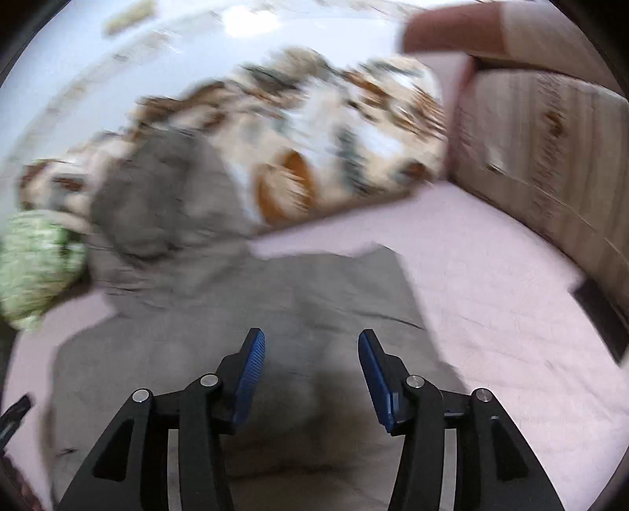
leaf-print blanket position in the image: (334, 129)
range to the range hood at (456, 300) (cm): no range hood in this image
